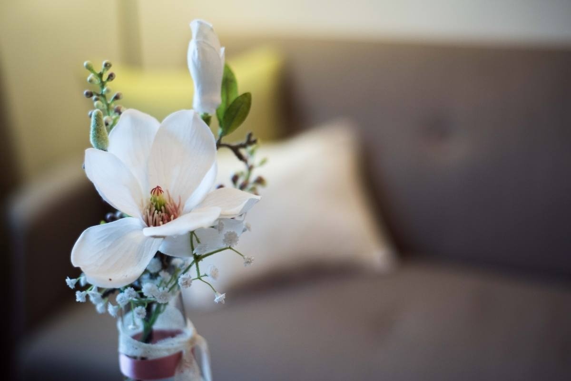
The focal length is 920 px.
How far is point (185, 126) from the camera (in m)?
0.561
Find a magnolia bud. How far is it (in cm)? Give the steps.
Location: (205, 66)
Endpoints: (201, 20), (209, 113)
Size in pixels = sqrt((209 - 201)^2 + (113 - 20)^2) = 93 px
True size: about 5.8 cm
Depth = focal length * true size / size in pixels = 920 * 5.8 / 93 = 57.4 cm
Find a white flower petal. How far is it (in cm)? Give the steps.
Location: (182, 154)
Endpoints: (171, 195), (191, 110)
Size in pixels = sqrt((191 - 171)^2 + (195 - 110)^2) = 87 px
True size: about 5.4 cm
Depth = focal length * true size / size in pixels = 920 * 5.4 / 87 = 57.1 cm
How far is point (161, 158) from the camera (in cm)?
56.5
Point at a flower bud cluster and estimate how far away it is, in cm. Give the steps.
Location: (102, 103)
Endpoints: (103, 62), (103, 149)
Size in pixels = 149 - 62 = 87 px
True size: about 5.5 cm
Depth = focal length * true size / size in pixels = 920 * 5.5 / 87 = 58.2 cm
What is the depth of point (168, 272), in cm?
59.0
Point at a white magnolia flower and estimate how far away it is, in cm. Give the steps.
Location: (152, 193)
Endpoints: (90, 282), (219, 89)
Size in pixels = sqrt((219 - 90)^2 + (282 - 89)^2) = 232 px
True size: about 14.0 cm
Depth = focal length * true size / size in pixels = 920 * 14.0 / 232 = 55.5 cm
